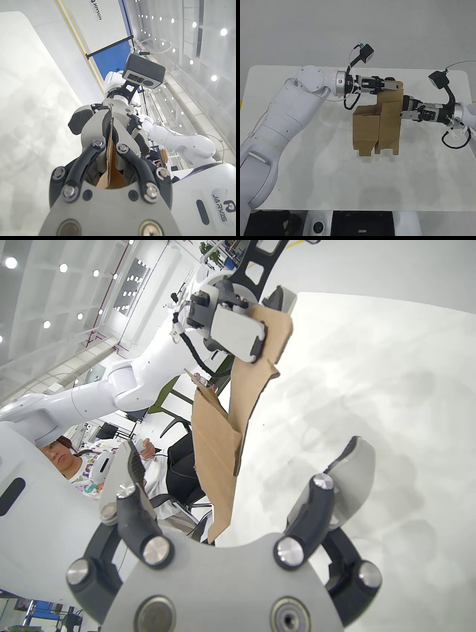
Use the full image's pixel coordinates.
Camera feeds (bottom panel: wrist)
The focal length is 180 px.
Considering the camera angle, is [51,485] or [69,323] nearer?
[51,485]

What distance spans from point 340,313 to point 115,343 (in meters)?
7.050

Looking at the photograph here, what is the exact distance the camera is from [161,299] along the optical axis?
513.3 centimetres

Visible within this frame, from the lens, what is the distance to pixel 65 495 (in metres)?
0.345

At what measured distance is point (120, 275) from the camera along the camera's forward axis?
15.892ft

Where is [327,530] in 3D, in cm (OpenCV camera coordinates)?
(3.4, 3.9, 6.3)

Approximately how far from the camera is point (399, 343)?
0.255 meters

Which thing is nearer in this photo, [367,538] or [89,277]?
[367,538]

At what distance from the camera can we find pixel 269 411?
44.8 cm

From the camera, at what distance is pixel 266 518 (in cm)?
33.2

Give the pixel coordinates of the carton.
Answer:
(215, 440)

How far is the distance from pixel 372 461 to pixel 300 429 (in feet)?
0.914

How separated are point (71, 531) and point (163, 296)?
649.1cm

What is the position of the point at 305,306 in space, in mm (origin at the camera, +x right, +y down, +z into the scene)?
(203, -342, 502)

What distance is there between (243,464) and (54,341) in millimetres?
6752

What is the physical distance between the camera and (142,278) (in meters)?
4.996

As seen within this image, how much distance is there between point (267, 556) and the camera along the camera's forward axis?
5.6 cm

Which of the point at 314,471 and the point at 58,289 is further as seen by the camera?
the point at 58,289
